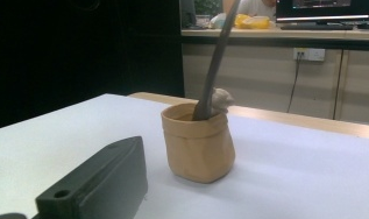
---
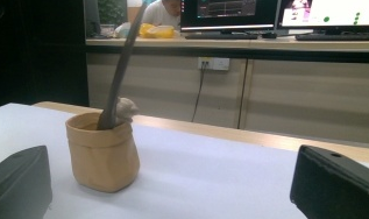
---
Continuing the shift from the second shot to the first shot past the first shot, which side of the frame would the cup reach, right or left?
right

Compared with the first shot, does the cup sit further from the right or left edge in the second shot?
right

